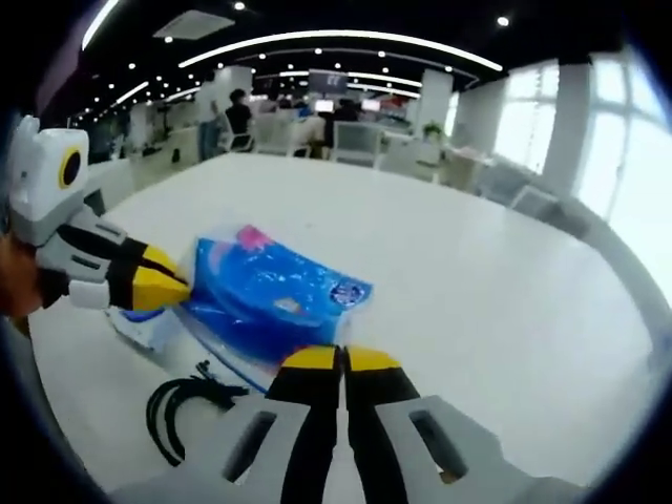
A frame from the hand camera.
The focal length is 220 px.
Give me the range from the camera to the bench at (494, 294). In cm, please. 32.6
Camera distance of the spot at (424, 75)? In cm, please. 384.4
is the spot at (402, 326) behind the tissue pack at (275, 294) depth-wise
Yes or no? yes
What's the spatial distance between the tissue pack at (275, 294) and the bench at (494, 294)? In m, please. 0.369
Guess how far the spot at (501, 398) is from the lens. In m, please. 0.168
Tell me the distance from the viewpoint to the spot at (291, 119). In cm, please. 205.9
